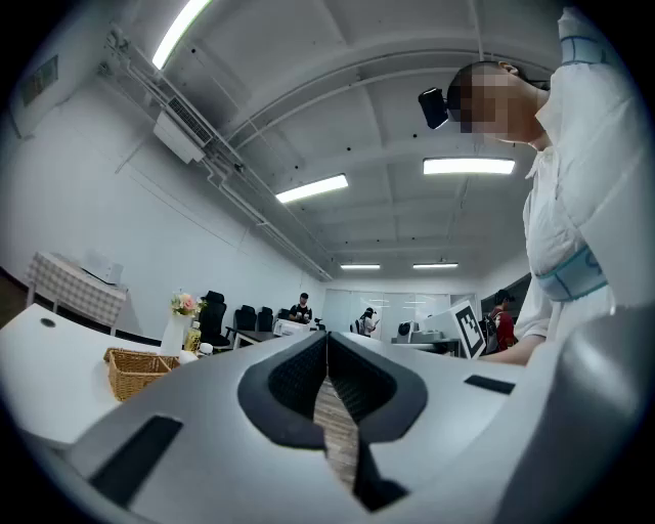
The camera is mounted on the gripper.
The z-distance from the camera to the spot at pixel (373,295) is seventeen feet.
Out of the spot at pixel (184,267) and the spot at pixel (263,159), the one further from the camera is the spot at pixel (263,159).
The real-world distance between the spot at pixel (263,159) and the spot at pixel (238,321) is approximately ten feet.
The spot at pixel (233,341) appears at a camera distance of eight feet.
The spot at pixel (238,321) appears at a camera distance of nine feet.
